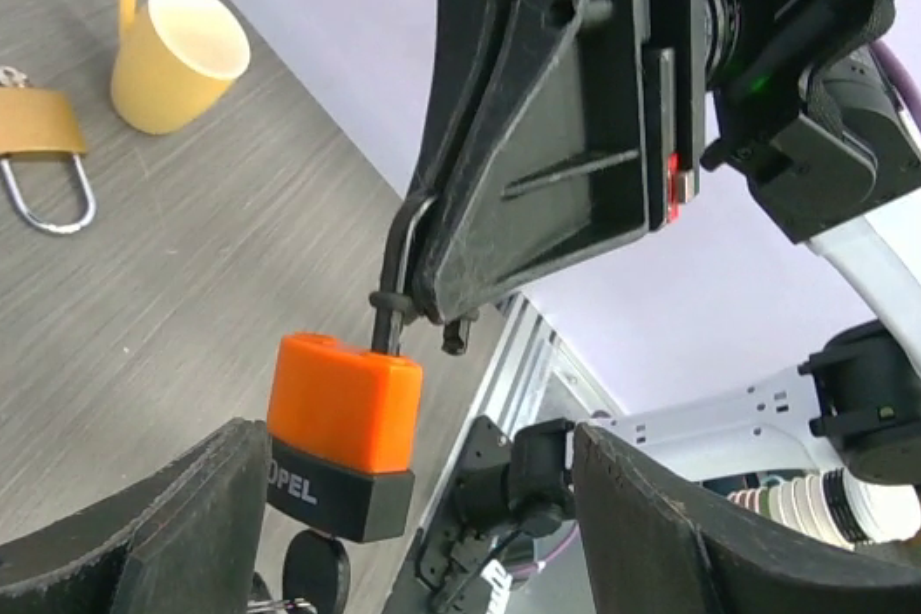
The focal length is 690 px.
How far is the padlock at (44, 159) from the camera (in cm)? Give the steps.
Real size ≈ 13.4 cm
Endpoints: (4, 67), (76, 232)
Size in the image = √((76 − 4)² + (232 − 67)²) = 180 px
Depth = focal length × real size ÷ size in the image = 690 × 13.4 ÷ 180 = 51.4 cm
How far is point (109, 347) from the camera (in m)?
0.48
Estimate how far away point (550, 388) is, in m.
0.86
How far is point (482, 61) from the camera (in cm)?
17.2
